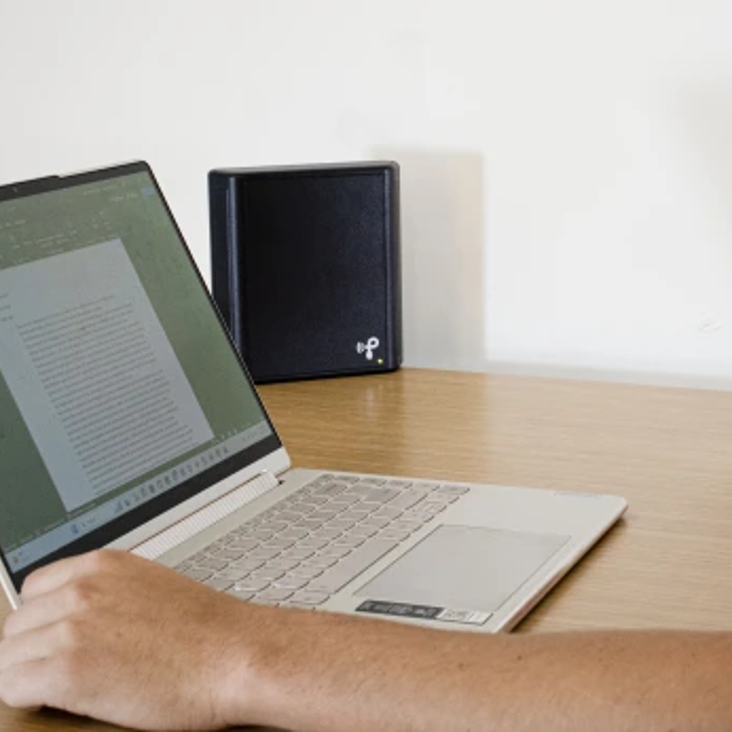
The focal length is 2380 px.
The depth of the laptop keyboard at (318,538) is 1.58 metres.
